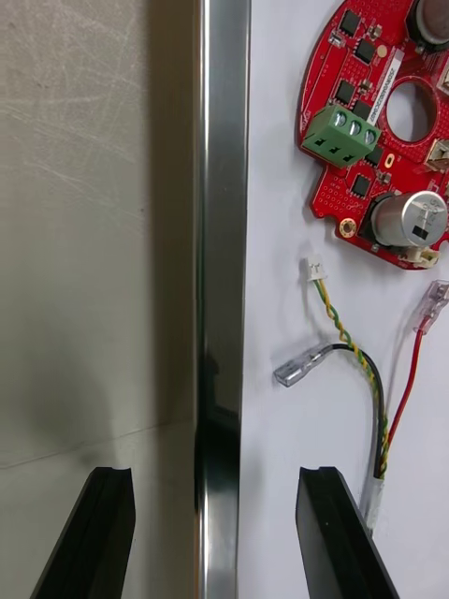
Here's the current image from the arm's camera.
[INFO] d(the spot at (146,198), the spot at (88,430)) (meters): 0.070
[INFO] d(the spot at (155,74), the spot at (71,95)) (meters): 0.022
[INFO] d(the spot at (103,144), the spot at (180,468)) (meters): 0.103
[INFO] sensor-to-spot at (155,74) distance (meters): 0.096
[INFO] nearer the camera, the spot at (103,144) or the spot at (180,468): spot at (103,144)
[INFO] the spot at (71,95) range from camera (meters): 0.090
